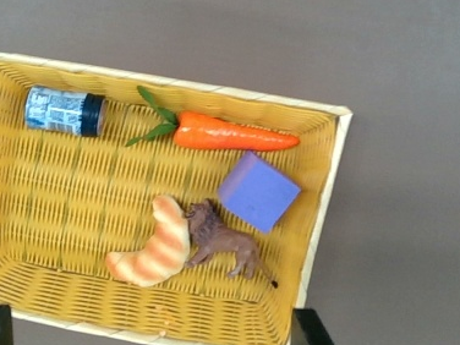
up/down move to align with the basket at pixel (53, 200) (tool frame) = down: 5 cm
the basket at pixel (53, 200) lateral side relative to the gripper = left
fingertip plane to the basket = 40 cm
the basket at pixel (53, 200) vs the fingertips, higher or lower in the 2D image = higher
